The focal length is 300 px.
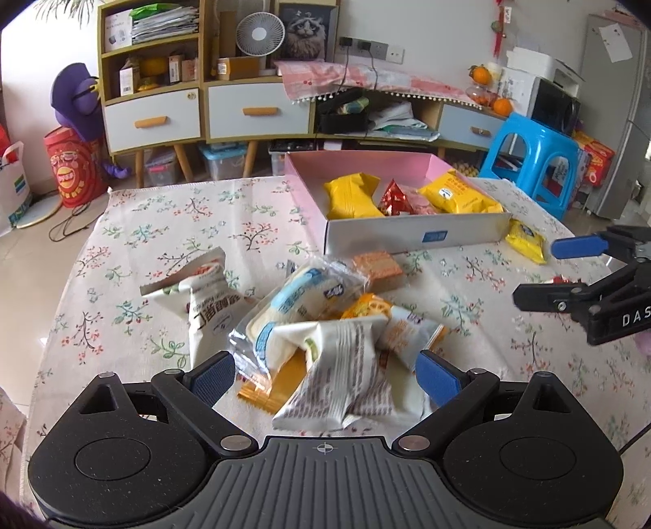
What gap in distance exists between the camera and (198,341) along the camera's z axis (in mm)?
188

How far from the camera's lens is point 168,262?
0.926 ft

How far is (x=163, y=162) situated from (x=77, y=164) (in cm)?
39.7

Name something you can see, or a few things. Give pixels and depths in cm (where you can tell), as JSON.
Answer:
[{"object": "blue plastic stool", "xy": [533, 163], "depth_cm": 89.6}, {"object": "yellow packet", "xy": [525, 240], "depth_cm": 33.6}, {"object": "white striped packet", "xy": [346, 374], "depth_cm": 16.3}, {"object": "pink-lined box", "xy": [411, 236], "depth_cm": 30.5}, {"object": "clear bread pack", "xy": [301, 305]}, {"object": "brown wafer block", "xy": [376, 269], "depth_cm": 26.9}]

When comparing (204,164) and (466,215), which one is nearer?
(466,215)

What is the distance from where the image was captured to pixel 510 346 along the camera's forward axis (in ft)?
0.760

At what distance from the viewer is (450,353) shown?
0.756 feet

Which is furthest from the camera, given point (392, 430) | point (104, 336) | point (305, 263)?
point (305, 263)

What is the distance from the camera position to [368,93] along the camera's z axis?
1.009 metres

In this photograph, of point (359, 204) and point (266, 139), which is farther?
point (266, 139)

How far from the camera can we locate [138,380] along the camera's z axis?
0.185 metres

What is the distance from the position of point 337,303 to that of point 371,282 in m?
0.042

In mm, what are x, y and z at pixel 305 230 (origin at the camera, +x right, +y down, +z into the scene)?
(-24, -56, 338)

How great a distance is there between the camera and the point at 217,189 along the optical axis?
1.307 ft

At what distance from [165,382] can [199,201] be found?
343mm

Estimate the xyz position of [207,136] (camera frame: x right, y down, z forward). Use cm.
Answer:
(-42.3, -51.2, 93.5)

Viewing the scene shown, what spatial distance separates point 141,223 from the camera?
0.329 metres

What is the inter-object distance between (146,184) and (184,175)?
0.547 ft
